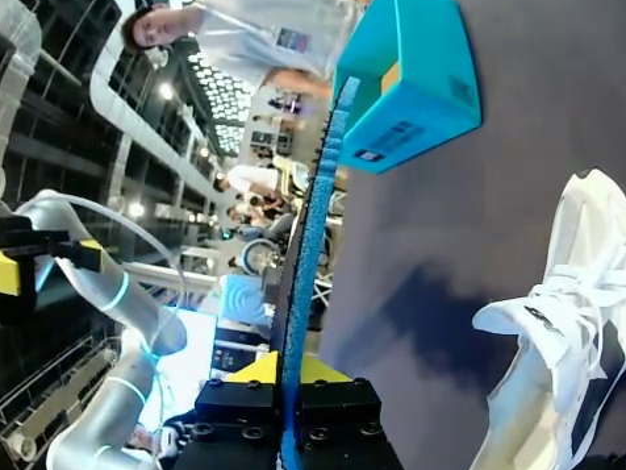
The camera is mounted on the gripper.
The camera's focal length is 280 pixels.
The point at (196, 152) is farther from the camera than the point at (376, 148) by 711 cm.
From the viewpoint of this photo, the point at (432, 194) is 44 cm away.
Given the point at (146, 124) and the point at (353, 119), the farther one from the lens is the point at (146, 124).
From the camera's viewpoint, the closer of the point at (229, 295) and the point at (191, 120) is the point at (229, 295).
